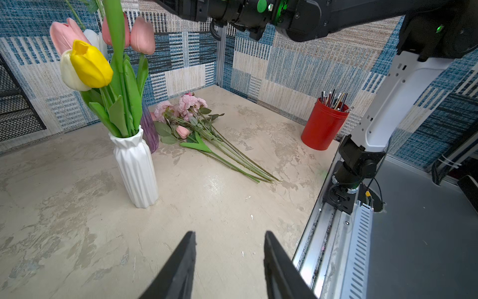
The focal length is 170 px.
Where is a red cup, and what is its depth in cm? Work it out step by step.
Position in the image: (326, 120)
Edges: (313, 148), (332, 108)
Size in the image = √((332 - 313)² + (148 - 108)²) = 44 px
True size ≈ 15.1 cm
Depth = focal length × true size / size in the image = 170 × 15.1 / 44 = 58.3 cm
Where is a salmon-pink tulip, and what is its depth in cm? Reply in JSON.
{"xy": [143, 45], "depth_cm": 23.0}
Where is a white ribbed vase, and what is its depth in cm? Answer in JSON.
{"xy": [132, 152], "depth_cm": 29.3}
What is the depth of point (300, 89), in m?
0.773
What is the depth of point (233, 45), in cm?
90.9
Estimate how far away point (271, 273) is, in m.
0.085
